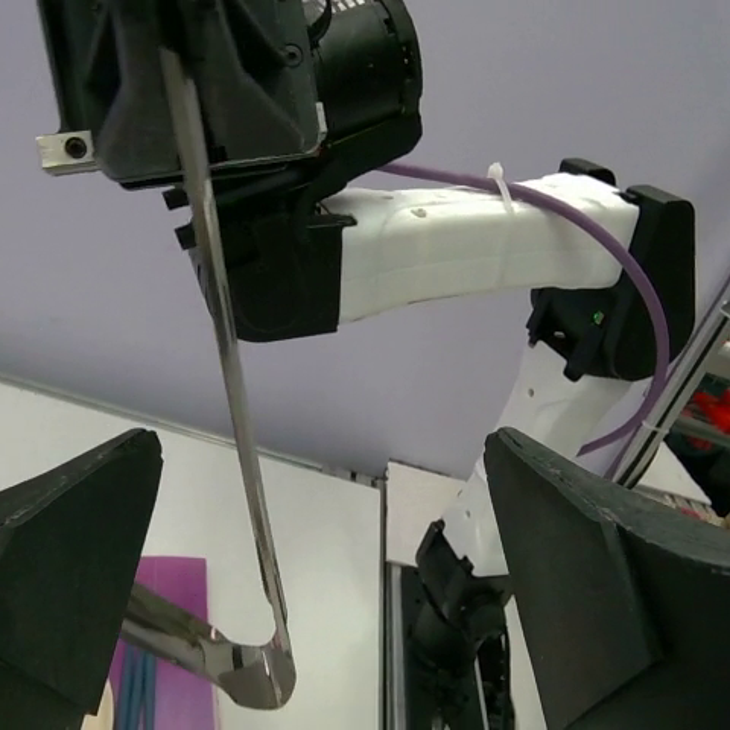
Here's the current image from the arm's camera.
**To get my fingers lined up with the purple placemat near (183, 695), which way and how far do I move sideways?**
12.1 centimeters left

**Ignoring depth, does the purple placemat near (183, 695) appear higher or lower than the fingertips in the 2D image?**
lower

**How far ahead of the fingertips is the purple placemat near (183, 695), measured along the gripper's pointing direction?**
1.4 centimeters

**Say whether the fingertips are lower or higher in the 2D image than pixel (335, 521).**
higher

